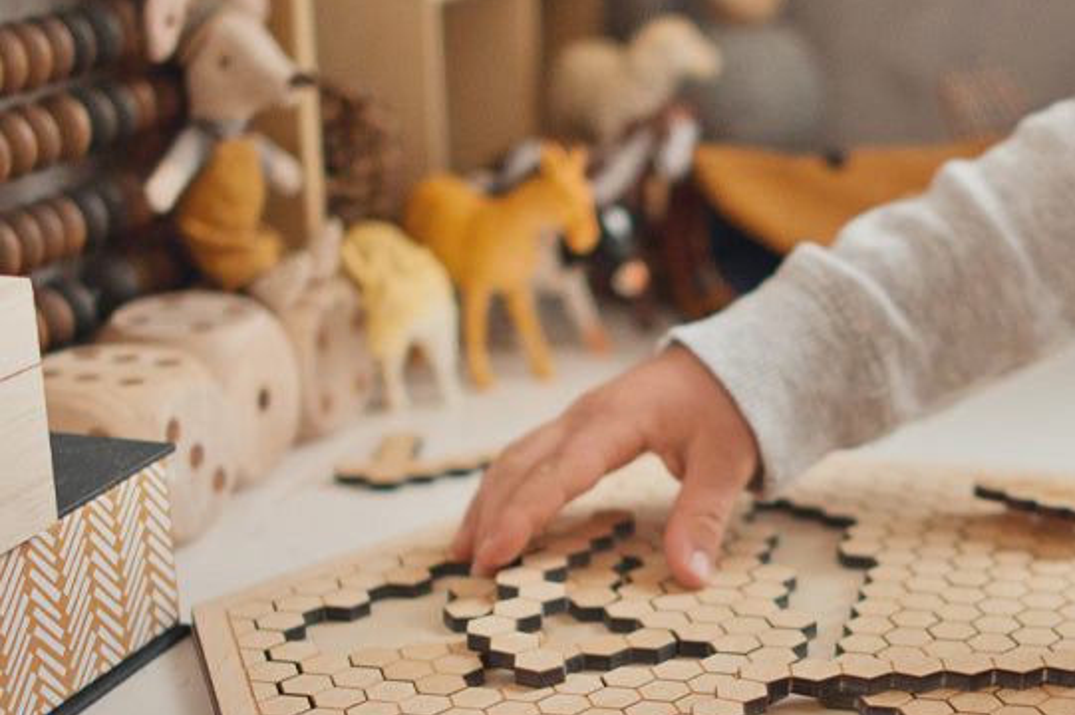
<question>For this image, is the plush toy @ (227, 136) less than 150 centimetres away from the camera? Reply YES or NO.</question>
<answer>YES</answer>
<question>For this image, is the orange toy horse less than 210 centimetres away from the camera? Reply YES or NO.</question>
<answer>YES</answer>
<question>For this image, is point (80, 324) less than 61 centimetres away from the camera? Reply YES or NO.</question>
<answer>NO</answer>
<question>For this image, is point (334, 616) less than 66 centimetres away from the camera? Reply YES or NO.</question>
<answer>NO</answer>
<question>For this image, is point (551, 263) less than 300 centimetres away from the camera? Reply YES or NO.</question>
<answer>YES</answer>
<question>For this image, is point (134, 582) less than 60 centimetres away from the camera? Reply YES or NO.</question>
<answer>NO</answer>
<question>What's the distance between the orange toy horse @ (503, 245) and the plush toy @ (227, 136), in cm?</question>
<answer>12.2 centimetres</answer>
